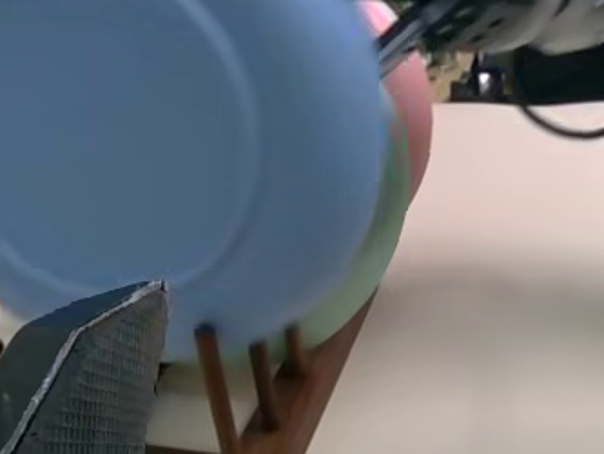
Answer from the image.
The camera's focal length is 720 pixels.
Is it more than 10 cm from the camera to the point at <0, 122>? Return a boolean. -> True
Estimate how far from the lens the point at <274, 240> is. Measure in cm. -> Around 23 cm.
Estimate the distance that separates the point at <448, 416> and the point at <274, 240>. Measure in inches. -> Around 6 in.
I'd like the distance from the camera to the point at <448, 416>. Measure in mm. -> Around 316 mm.
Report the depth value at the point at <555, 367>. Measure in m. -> Around 0.33 m.
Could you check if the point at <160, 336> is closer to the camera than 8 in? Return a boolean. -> True
